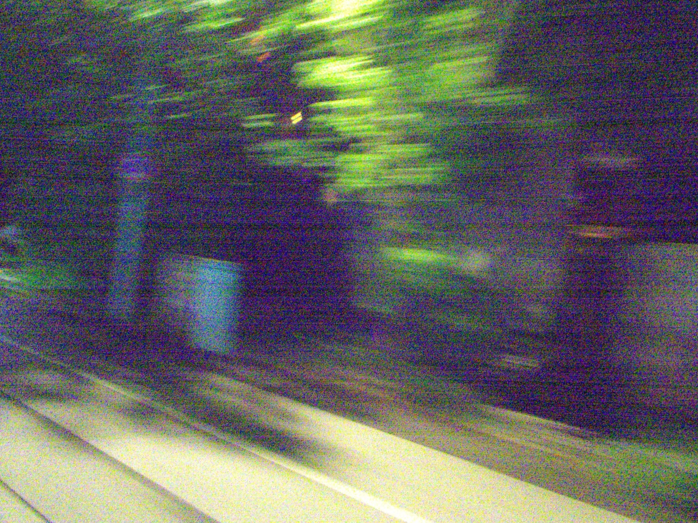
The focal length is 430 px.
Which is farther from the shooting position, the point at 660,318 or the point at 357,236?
the point at 357,236

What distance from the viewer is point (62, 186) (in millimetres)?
7047

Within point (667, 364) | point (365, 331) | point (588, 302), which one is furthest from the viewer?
point (365, 331)

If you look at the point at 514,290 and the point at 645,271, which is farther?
the point at 514,290

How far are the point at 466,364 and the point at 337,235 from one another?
8.65 meters

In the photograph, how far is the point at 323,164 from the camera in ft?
20.1

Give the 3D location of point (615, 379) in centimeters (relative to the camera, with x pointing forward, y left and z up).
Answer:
(650, -396, -170)

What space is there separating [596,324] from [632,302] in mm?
1034

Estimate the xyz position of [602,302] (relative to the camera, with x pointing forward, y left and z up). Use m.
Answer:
(6.88, -3.97, -0.63)

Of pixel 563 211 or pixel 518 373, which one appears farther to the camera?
pixel 563 211

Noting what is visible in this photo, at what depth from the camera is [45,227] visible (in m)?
7.25

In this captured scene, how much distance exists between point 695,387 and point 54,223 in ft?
29.3

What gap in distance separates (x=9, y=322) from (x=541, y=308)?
13.3 metres

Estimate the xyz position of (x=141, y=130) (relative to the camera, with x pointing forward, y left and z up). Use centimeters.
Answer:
(537, 261, 159)

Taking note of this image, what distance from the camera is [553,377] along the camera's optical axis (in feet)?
23.0

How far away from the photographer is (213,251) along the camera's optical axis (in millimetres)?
8351

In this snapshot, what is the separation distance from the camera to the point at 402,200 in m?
5.52

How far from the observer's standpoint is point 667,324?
439 cm

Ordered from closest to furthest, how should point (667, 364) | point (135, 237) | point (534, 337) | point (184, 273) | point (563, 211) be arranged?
1. point (667, 364)
2. point (184, 273)
3. point (135, 237)
4. point (534, 337)
5. point (563, 211)

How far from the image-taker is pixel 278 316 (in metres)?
9.25

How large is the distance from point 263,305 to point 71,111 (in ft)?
21.5

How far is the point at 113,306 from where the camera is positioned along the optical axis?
6.71 metres

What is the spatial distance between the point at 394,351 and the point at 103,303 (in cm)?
575
